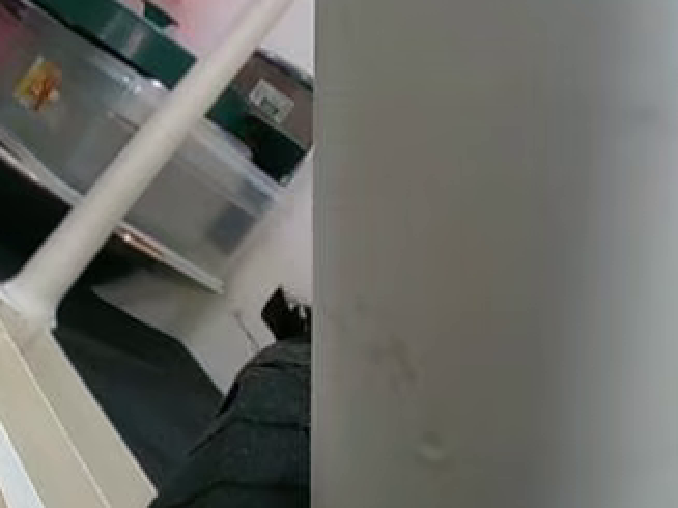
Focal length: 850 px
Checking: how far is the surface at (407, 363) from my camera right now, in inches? 2.4
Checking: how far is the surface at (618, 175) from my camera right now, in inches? 2.2
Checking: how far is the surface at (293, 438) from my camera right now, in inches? 2.9
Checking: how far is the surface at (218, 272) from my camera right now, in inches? 41.7
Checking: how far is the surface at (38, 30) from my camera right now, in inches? 39.7
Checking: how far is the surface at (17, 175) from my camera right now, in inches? 34.6
